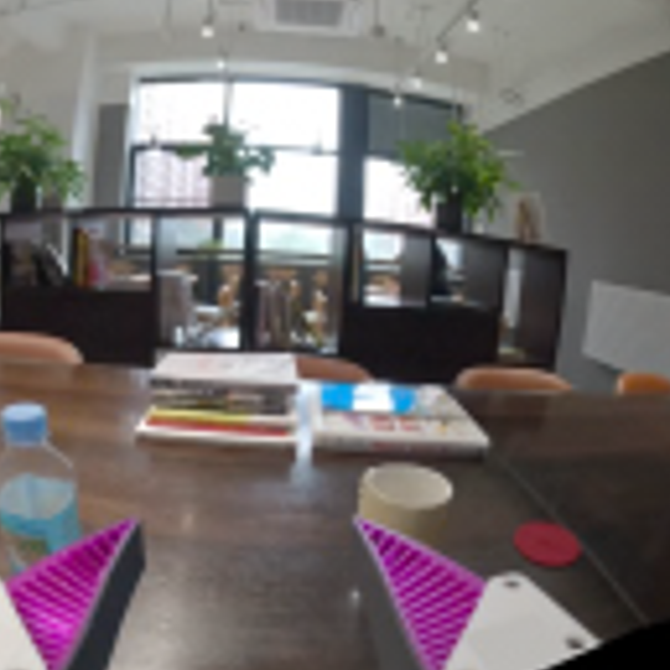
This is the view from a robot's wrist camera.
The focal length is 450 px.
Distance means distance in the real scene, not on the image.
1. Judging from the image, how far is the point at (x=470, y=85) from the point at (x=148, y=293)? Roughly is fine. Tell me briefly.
Roughly 5.7 meters.
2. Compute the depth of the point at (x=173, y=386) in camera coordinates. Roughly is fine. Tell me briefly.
0.7 meters, roughly.
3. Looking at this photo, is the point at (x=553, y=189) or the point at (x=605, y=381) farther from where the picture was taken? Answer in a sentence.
It would be the point at (x=553, y=189).
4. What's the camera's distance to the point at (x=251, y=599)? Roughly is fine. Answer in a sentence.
I'd say 0.3 meters.
